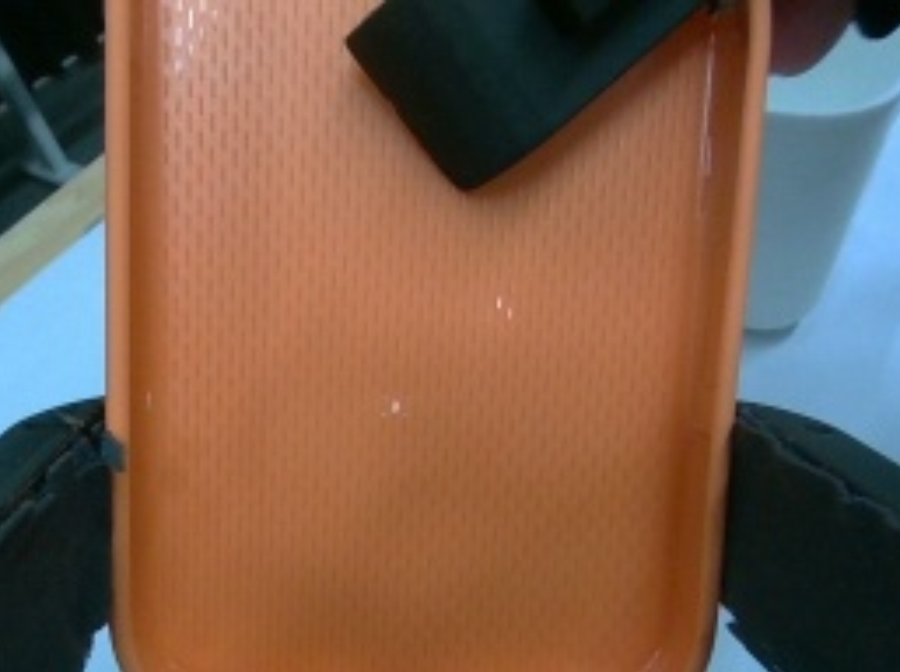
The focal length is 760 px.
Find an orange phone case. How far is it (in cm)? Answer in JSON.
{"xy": [421, 404], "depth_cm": 9.2}
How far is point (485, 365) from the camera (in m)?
0.091
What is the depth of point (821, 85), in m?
0.278
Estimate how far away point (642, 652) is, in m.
0.094
